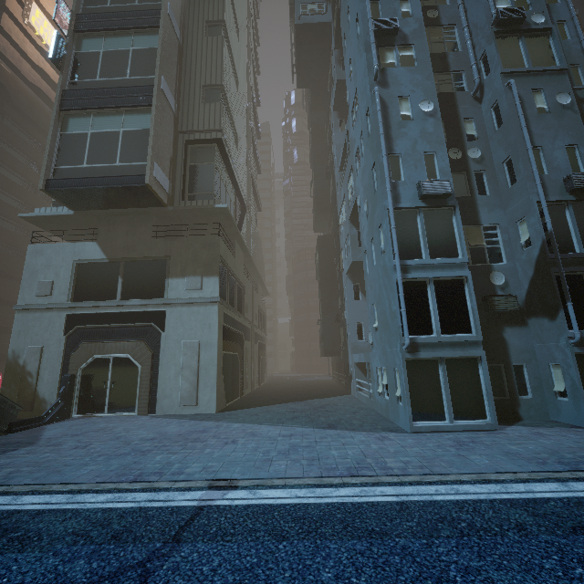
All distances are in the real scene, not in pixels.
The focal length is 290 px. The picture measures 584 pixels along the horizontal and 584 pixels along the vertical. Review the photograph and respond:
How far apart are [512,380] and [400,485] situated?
343 inches

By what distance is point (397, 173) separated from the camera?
1259cm

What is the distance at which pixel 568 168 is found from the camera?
40.1 feet

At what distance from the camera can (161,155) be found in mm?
17172

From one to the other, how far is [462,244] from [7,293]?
144 ft

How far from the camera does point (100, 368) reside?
53.7 feet

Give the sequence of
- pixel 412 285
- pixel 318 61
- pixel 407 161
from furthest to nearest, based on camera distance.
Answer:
pixel 318 61 → pixel 407 161 → pixel 412 285

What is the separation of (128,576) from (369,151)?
1569 cm

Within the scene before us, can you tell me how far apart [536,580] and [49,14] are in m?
65.9

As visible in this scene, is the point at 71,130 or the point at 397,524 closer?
the point at 397,524

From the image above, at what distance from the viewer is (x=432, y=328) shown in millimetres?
11039

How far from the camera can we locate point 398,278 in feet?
36.1

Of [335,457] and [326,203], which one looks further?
[326,203]

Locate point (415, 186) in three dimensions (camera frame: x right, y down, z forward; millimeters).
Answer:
(5190, -4424, 12258)

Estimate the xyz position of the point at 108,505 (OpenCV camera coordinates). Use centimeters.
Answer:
(-355, 413, 564)

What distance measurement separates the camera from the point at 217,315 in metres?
16.8

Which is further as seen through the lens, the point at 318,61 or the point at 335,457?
the point at 318,61

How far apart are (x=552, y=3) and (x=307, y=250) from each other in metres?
48.7

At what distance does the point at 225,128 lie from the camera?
68.8 feet

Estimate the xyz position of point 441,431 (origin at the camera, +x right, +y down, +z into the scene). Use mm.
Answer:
(5153, 4807, 10086)

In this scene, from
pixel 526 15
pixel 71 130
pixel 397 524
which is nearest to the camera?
pixel 397 524

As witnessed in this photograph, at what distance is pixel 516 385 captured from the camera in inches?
463

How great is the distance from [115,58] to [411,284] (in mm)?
22132
